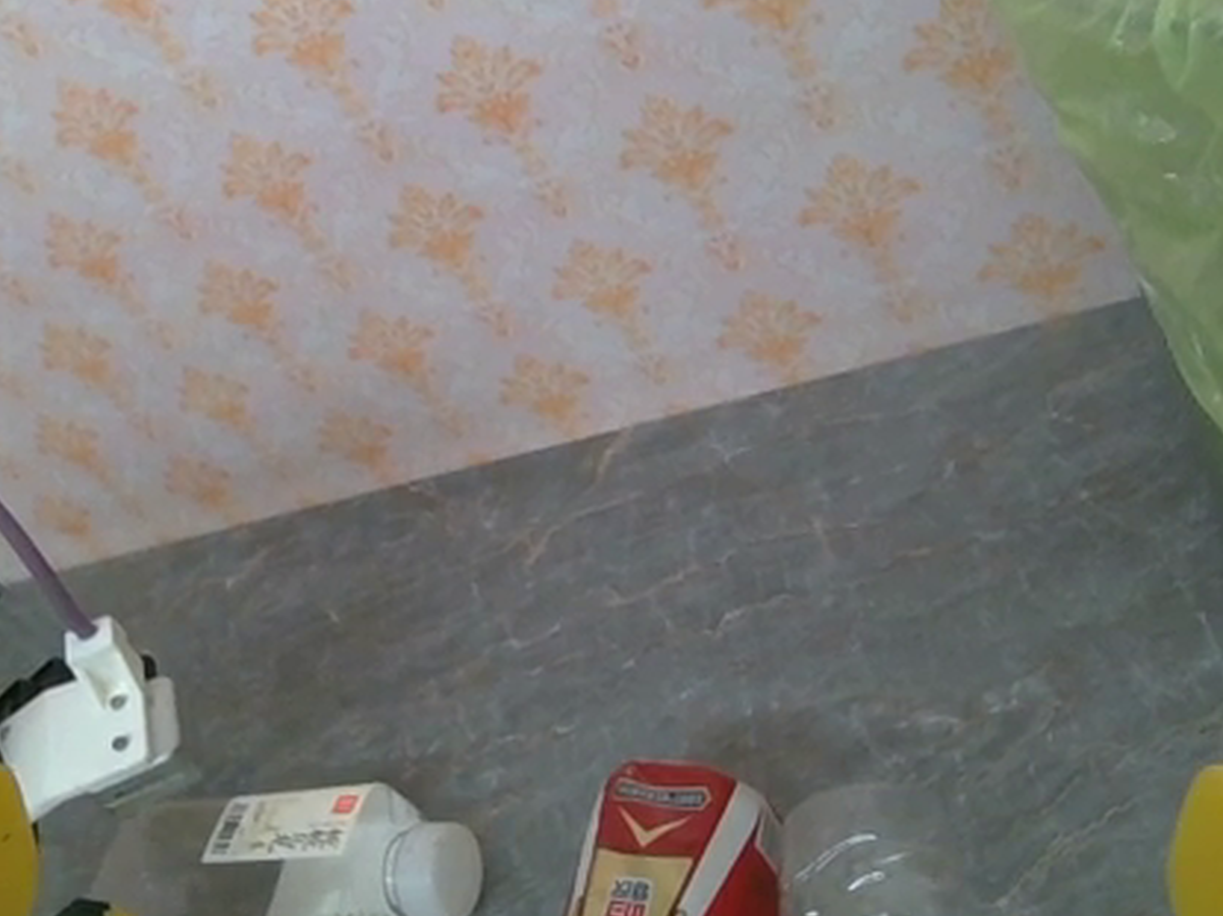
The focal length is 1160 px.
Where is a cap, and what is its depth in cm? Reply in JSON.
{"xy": [431, 867], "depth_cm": 47.4}
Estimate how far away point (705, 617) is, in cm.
55.1
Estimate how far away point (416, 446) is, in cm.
74.0
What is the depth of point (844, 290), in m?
0.60
